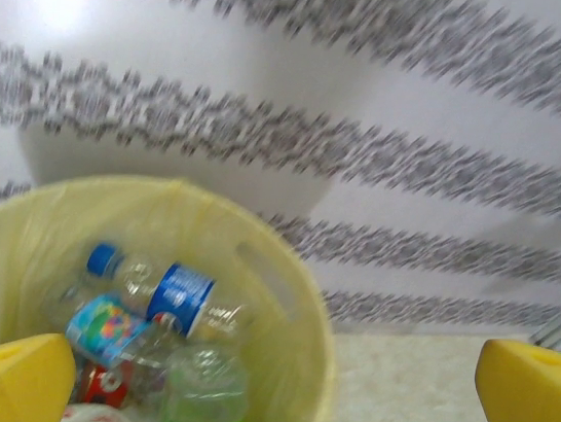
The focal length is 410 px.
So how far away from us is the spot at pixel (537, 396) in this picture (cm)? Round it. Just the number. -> 8
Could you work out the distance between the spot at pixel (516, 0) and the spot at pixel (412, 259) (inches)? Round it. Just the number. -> 14
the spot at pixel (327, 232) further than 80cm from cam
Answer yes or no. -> No.
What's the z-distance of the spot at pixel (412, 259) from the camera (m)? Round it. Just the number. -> 0.59
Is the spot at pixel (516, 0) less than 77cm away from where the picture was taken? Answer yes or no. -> Yes.
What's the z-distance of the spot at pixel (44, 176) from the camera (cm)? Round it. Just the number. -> 38
